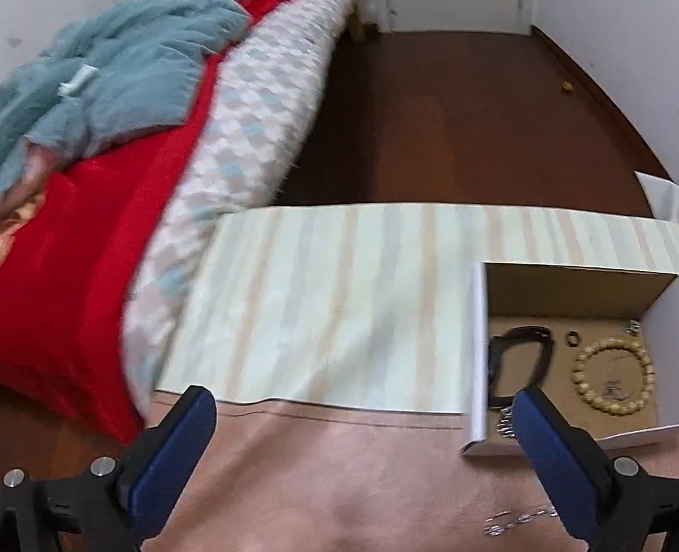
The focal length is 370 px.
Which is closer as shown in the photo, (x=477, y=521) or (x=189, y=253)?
(x=477, y=521)

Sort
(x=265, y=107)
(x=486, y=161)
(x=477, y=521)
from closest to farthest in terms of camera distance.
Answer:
(x=477, y=521), (x=265, y=107), (x=486, y=161)

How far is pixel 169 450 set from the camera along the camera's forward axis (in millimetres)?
78

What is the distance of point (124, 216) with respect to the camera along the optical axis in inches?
14.14

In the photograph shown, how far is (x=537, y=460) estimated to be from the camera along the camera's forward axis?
0.276 ft

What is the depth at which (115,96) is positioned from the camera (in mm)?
473

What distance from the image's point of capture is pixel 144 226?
35.6 centimetres

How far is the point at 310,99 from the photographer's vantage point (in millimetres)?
604

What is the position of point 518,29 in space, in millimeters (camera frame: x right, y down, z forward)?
(1089, -1553, 1707)

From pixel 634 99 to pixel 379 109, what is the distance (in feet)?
3.335

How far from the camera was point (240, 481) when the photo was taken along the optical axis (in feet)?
0.781

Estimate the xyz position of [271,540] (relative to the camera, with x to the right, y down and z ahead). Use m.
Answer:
(-0.052, 0.192, 0.213)

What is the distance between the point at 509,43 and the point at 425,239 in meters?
2.032

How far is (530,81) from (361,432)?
1717 millimetres

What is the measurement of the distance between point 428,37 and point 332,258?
2019 mm

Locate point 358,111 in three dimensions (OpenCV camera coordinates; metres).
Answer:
(0.065, -0.639, 1.325)

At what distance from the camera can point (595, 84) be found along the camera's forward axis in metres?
1.170

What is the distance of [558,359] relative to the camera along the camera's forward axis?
0.828 ft

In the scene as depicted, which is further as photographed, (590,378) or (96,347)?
(96,347)

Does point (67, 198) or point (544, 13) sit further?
point (544, 13)

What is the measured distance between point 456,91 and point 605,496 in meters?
1.583

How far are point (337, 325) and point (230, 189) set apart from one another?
0.237m

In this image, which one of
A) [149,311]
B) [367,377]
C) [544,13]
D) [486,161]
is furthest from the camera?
[544,13]
